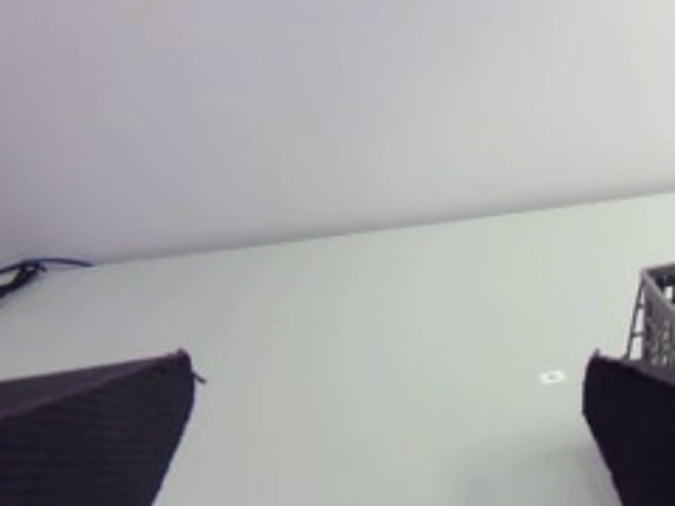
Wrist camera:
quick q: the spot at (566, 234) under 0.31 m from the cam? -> No
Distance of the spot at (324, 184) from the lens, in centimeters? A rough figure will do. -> About 79 cm
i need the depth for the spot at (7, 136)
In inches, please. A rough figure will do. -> About 30 in
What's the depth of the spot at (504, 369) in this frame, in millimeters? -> About 469 mm
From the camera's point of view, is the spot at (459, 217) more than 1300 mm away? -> No
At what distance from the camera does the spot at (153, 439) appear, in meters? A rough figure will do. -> About 0.09 m
